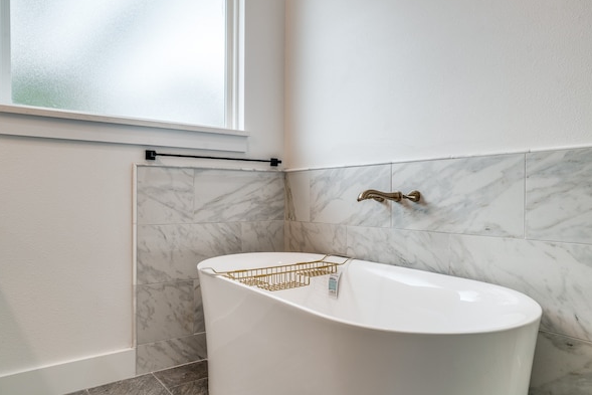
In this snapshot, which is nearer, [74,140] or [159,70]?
[74,140]

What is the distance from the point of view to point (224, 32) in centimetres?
242

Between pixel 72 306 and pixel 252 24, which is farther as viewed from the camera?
pixel 252 24

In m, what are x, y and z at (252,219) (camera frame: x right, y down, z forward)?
(-0.25, 0.13, 2.36)

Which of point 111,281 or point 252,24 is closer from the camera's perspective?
point 111,281

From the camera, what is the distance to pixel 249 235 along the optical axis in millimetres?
2349

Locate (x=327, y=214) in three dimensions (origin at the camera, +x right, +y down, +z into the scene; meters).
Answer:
(0.17, 0.09, 2.22)

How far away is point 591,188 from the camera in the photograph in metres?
1.22

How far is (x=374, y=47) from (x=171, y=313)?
168 centimetres

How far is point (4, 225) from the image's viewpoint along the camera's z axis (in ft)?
5.52

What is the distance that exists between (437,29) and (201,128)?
1.24 m

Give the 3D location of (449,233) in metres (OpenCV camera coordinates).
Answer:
(0.62, 0.15, 1.61)

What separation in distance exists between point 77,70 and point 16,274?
38.3 inches

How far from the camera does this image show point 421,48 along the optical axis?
1740mm

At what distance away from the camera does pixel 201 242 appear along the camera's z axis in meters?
2.16

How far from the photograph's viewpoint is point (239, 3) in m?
2.41

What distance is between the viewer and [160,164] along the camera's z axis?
203 cm

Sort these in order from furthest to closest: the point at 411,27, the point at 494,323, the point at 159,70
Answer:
the point at 159,70 > the point at 411,27 > the point at 494,323

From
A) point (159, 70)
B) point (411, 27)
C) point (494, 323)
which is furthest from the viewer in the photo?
point (159, 70)

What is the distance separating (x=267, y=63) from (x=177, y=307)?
4.96ft

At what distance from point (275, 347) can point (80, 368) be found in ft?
3.67

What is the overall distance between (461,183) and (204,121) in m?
1.45

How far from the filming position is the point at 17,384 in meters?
1.69
